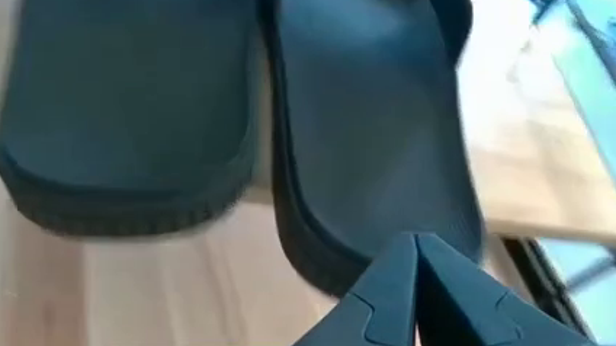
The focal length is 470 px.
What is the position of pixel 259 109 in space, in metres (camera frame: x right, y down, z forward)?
(-0.018, -0.025, 0.188)

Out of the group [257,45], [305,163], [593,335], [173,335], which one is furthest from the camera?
[593,335]

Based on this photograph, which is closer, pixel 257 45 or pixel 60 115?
pixel 60 115

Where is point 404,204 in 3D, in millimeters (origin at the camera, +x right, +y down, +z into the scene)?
(37, 12, 175)

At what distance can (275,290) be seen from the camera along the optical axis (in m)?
0.325

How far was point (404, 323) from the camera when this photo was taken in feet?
0.210

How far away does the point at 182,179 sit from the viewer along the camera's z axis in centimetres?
15.3

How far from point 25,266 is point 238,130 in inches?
7.84

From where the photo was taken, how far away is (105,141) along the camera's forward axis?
0.155 metres

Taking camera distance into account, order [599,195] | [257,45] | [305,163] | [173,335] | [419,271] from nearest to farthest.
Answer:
[419,271], [305,163], [257,45], [599,195], [173,335]

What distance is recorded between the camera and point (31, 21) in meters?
0.179

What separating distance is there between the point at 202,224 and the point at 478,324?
0.359 ft

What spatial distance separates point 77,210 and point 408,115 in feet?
0.426

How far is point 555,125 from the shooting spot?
0.271 metres

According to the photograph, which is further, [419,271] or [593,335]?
[593,335]

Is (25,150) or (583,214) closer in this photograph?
(25,150)

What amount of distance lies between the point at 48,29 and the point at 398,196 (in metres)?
0.138

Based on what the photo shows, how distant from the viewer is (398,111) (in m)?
0.205

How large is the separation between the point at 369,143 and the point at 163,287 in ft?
0.608

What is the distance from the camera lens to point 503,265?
0.385 meters

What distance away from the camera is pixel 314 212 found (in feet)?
0.522

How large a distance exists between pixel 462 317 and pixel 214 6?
0.181m

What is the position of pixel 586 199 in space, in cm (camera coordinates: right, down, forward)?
(15.0, 1.5, 23.7)
